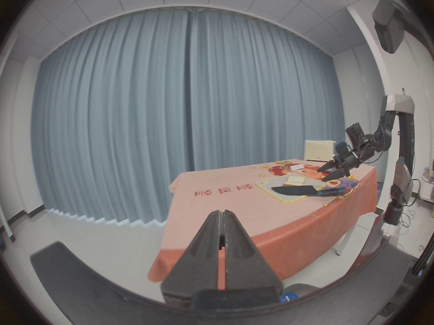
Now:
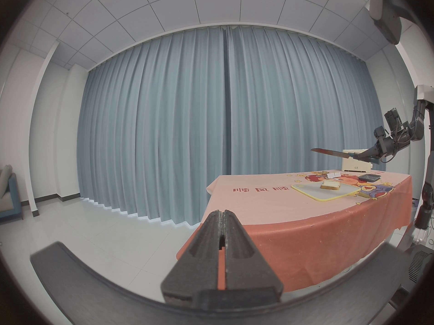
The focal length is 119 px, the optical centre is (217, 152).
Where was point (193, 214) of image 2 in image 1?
[161, 211]
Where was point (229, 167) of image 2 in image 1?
[191, 159]
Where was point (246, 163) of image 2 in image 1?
[208, 155]
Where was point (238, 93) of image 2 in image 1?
[199, 81]
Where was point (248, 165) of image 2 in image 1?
[211, 156]
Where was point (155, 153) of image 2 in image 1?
[111, 152]
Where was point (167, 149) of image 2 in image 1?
[124, 146]
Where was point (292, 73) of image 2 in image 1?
[257, 62]
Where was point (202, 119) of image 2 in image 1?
[159, 110]
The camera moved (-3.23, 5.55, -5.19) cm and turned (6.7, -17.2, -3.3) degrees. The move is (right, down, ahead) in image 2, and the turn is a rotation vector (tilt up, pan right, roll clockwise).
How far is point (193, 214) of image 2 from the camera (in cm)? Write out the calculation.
In image 1: (161, 211)
Lens distortion: too large to triangulate
Depth ~ 128.8 cm
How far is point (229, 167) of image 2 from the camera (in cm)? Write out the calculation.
In image 1: (191, 159)
Lens distortion: small
Corrected for the turn = (191, 159) rotated by (-6.7, 17.2, 3.3) degrees = (226, 172)
Parallax in y = 172 - 167 = 5 px, too small to triangulate
Depth ~ 124.2 cm
